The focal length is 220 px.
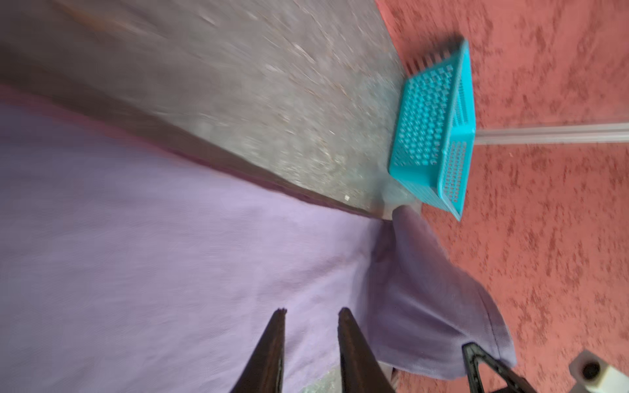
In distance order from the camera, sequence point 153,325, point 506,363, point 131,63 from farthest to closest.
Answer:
point 506,363
point 153,325
point 131,63

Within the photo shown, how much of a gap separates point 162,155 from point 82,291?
8.4 centimetres

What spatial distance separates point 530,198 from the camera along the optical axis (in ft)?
1.97

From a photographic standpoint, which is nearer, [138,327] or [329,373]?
[138,327]

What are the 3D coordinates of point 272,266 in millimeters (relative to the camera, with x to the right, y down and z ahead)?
(-42, 70, 230)

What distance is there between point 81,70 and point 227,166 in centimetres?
9.3

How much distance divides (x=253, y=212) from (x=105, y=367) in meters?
0.13

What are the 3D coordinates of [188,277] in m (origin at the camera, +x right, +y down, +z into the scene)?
(-0.093, 0.059, 0.167)

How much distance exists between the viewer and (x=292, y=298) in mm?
260

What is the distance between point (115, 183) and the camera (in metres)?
0.13

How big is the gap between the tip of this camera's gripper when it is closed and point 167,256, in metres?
0.12

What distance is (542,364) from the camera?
0.53 metres

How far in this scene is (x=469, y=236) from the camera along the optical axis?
0.67 metres

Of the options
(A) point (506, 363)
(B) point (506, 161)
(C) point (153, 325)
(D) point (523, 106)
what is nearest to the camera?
(C) point (153, 325)

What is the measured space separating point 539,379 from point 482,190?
450 mm

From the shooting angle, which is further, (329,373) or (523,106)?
(523,106)

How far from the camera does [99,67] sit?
0.392ft

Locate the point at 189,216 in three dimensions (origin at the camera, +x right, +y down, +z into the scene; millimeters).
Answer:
(-90, 15, 162)

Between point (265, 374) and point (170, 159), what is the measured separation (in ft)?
0.46

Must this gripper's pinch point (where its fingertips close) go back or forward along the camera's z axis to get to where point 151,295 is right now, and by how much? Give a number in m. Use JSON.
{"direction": "forward", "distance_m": 0.054}

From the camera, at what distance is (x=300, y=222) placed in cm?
25.8

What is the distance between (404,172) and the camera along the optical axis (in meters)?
0.41

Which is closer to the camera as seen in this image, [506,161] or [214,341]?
[214,341]

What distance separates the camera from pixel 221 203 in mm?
181

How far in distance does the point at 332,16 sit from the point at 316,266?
29.0 centimetres

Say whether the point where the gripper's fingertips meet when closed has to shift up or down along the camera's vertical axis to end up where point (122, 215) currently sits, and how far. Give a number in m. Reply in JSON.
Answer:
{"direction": "up", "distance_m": 0.039}

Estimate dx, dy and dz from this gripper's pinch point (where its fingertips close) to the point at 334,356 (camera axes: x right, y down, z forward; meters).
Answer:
(0.036, 0.192, 0.258)
